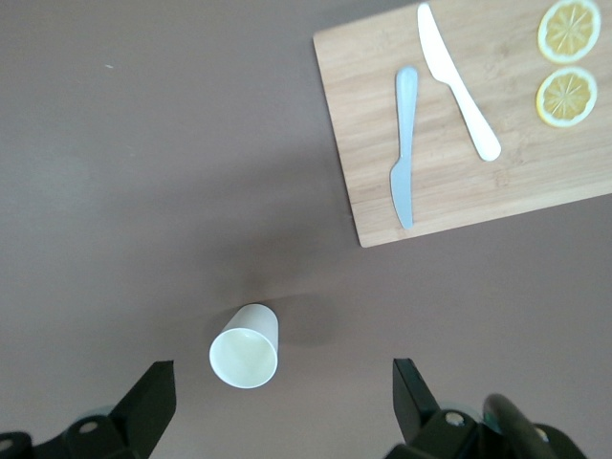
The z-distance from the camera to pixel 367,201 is 42.4 cm.
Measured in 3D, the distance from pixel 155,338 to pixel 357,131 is 37.9 cm.
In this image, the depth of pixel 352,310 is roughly 47.5 cm.
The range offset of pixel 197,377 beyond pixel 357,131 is 10.8 cm.
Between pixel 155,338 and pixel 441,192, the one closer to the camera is pixel 441,192.
